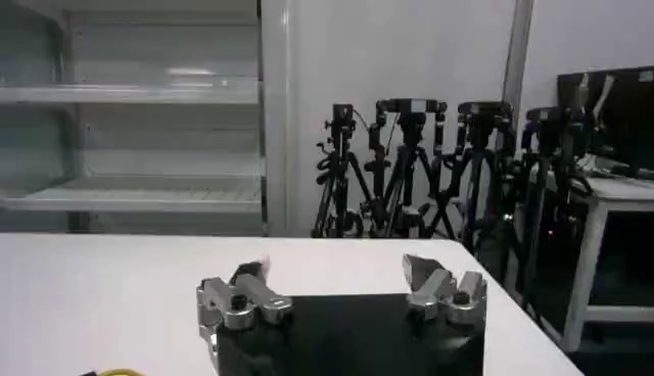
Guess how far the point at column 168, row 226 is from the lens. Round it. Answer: It's 1.5 meters away.
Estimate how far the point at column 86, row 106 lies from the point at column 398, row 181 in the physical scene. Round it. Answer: Close to 1.3 meters.
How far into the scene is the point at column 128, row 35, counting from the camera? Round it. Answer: It's 1.4 meters away.
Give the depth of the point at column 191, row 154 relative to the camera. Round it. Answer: Approximately 1.5 meters.
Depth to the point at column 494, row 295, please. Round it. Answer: Close to 0.5 meters.
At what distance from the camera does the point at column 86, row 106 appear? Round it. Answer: Its depth is about 1.4 meters.
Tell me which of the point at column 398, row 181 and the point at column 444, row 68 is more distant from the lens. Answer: The point at column 444, row 68 is the more distant one.
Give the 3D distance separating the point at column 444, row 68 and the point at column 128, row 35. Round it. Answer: The distance is about 1.4 meters.
